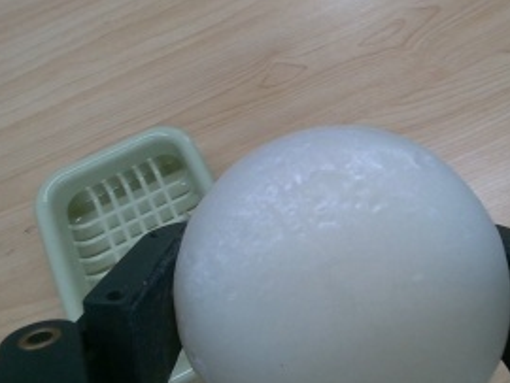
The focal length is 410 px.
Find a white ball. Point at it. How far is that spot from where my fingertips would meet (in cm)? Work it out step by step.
Where the fingertips would meet: pixel (322, 251), depth ≈ 11.4 cm
White ball: pixel (344, 299), depth ≈ 6.8 cm
Forward = object depth − fingertip depth = 6.8 − 11.4 = -4.6 cm
Right of the fingertips ≈ 0.0 cm
Down from the fingertips ≈ 0.5 cm
Total distance = √(forward² + right² + down²) = √((-4.6)² + 0.0² + 0.5²) = 4.6 cm
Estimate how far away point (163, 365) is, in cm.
7.8
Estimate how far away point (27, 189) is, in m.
0.236
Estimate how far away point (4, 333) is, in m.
0.211
